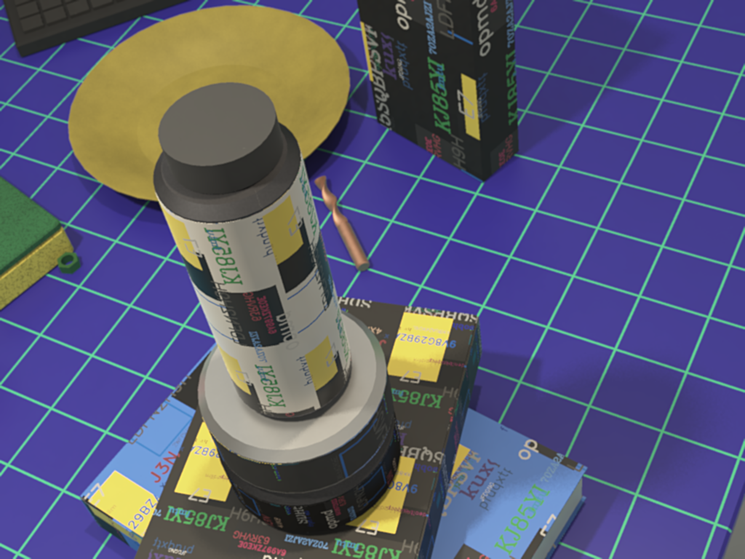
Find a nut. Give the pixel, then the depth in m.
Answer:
[67,259], 0.738 m

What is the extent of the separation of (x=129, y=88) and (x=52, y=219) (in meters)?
0.148

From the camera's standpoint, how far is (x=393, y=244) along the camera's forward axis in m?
0.714

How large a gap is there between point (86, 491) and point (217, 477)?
88mm

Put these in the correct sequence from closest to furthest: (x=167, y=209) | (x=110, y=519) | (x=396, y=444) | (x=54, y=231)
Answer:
(x=167, y=209) < (x=396, y=444) < (x=110, y=519) < (x=54, y=231)

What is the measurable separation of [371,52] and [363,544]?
346mm

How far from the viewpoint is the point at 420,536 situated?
0.514m

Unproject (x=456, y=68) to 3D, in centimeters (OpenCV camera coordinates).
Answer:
(5.1, -12.7, 67.3)

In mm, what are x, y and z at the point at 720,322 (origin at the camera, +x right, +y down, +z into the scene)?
(201, 25, 645)

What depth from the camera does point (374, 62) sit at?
736 millimetres

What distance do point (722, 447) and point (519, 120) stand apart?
0.278 meters

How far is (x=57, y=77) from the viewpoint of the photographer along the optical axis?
863 millimetres

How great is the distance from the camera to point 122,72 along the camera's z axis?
0.830 metres

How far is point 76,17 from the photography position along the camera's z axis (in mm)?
886

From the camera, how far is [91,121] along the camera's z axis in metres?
0.797

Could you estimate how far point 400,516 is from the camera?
52.1 centimetres

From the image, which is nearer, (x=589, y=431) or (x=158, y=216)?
(x=589, y=431)

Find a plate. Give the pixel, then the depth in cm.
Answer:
(195, 60), 84.3 cm

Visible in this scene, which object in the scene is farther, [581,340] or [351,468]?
[581,340]
